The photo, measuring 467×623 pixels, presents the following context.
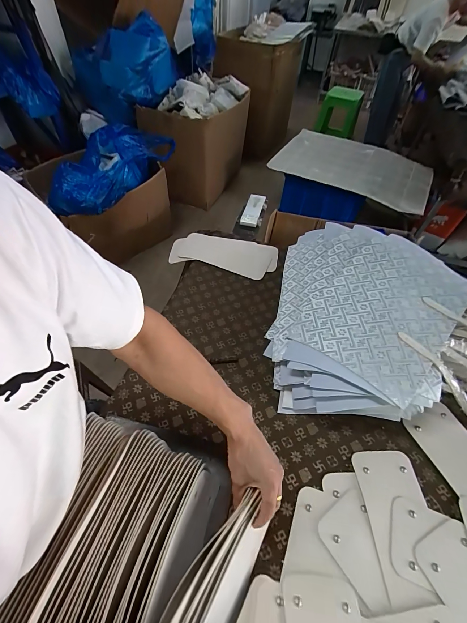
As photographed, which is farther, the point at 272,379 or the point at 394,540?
the point at 272,379

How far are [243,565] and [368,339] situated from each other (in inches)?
18.53

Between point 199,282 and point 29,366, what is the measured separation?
0.644m

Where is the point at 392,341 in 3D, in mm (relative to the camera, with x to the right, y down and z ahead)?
(328, 64, 601)

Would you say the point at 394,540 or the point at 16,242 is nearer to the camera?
the point at 16,242

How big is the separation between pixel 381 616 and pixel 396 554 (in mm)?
89

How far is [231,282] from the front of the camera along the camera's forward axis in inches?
33.84

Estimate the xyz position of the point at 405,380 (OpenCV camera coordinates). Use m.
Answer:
(0.329, 0.134, 0.558)

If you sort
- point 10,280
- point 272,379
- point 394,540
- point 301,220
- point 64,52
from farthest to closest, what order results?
1. point 64,52
2. point 301,220
3. point 272,379
4. point 394,540
5. point 10,280

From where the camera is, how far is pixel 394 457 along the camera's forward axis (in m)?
0.589

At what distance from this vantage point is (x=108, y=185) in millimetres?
1389

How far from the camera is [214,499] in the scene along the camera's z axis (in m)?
0.516

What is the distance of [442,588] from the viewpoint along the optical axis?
1.527ft

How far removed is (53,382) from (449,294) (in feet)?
2.616

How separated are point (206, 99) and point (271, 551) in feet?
7.276

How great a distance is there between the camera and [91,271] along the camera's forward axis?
0.924ft

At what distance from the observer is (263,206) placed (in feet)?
3.832

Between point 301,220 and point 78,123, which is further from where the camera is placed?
point 78,123

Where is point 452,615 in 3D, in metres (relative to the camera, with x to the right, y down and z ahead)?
(0.338, 0.472, 0.446)

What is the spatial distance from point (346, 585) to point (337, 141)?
2.472 m

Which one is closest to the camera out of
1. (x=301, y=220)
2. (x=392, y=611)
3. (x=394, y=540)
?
(x=392, y=611)

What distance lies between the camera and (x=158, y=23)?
152.9cm

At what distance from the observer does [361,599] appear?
450 mm
